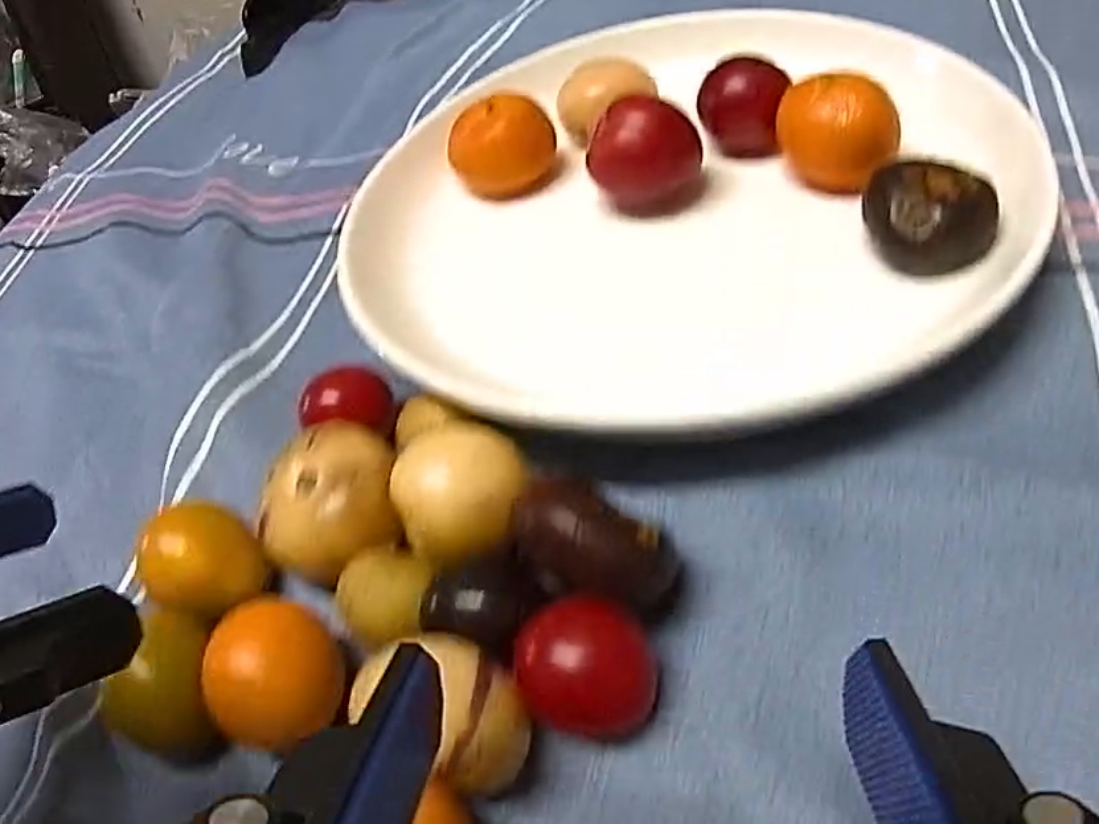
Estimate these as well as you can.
**Question:** Pulling the white plate located at (x=735, y=312) to centre it in the picture: is the trailing edge its right or left side?
**Answer:** right

**Question:** Would a gripper starting at the left edge of the image have less or more risk of hitting the white plate located at (x=735, y=312) than one at the right edge?
**Answer:** less

**Question:** Turn the image upside down: which of the dark red fruit located at (x=581, y=659) or the small red fruit located at (x=640, y=158) would now appear higher?
**Answer:** the dark red fruit

**Question:** In a y-up frame laid over the photo, is the y component of the offset vector from the dark red fruit located at (x=581, y=659) toward the small red fruit located at (x=640, y=158) negative or positive?
**Answer:** positive

